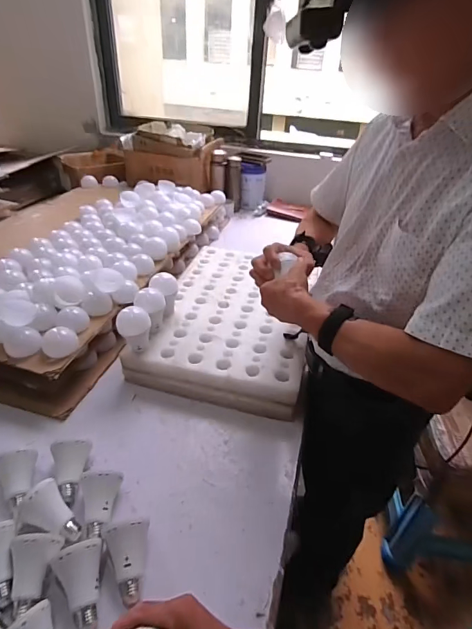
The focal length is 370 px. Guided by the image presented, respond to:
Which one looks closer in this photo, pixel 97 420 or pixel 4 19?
pixel 97 420

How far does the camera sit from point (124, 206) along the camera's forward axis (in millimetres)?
1278

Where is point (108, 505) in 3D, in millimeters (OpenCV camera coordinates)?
(-187, 281, 543)

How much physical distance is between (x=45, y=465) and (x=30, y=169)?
1.481m

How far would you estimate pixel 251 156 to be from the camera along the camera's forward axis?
1.605m

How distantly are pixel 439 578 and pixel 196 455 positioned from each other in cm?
102.0

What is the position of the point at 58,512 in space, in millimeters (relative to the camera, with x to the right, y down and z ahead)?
(-254, 285, 531)

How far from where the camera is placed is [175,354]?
762 millimetres

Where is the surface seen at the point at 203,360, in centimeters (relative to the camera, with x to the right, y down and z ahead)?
(-6.6, 9.3, 74.6)

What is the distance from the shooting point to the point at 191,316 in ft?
2.874

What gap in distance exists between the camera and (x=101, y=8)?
160.4cm

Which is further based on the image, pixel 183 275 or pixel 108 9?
pixel 108 9

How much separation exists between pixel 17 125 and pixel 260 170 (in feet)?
4.308

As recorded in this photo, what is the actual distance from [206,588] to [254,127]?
173.1cm

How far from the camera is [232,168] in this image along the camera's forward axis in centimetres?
156.3

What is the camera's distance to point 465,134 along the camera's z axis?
1.464 feet

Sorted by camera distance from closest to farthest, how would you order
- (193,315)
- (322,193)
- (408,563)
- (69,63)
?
1. (322,193)
2. (193,315)
3. (408,563)
4. (69,63)

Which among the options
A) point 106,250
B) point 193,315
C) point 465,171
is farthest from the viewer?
point 106,250

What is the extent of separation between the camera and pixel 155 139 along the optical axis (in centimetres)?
149.8

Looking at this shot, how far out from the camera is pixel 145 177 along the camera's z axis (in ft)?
5.139

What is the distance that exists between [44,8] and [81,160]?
2.364 ft

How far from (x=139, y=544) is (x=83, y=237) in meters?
0.857
